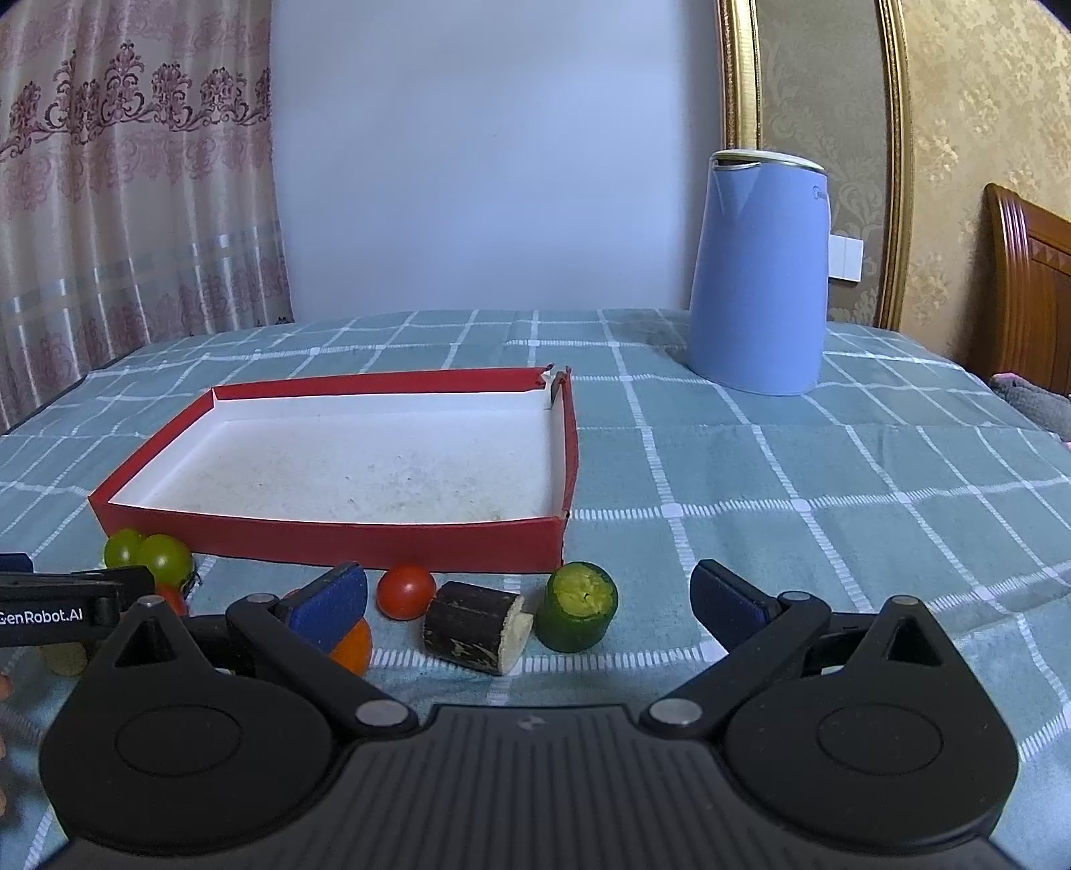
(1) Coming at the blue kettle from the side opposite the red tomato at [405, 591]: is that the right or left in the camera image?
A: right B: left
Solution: A: right
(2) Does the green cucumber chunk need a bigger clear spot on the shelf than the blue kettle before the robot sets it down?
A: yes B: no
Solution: B: no
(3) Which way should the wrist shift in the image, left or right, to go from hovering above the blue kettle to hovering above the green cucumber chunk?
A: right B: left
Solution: B: left
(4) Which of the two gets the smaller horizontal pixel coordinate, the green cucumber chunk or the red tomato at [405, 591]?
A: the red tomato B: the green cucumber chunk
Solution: A: the red tomato
